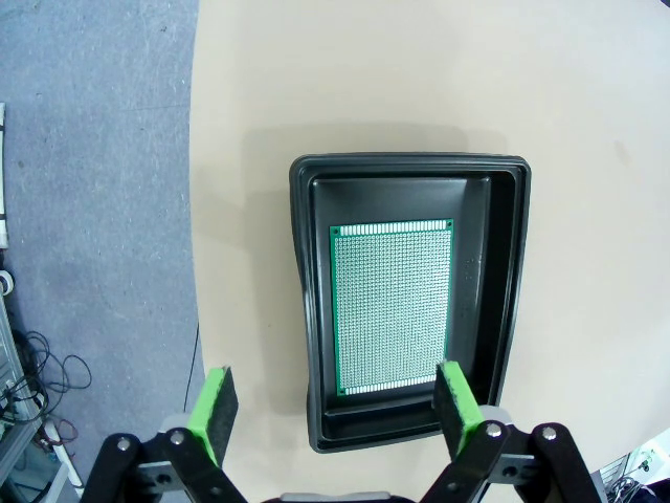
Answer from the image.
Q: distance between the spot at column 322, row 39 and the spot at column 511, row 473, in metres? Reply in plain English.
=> Straight-line distance, the spot at column 322, row 39 to the spot at column 511, row 473: 0.223 m.
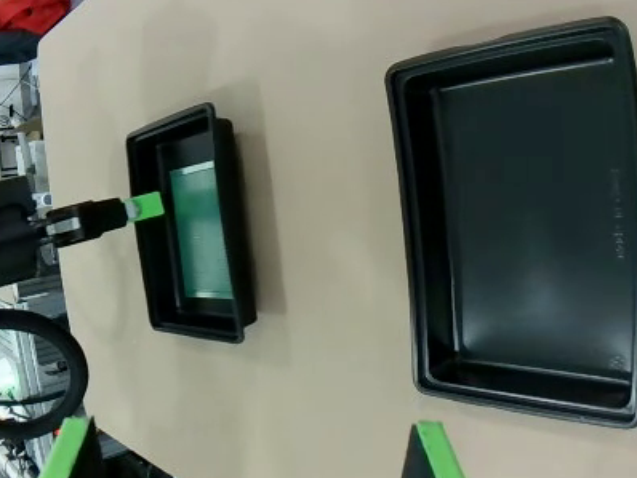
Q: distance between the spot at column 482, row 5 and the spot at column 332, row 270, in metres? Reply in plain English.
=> Straight-line distance, the spot at column 482, row 5 to the spot at column 332, row 270: 0.209 m.
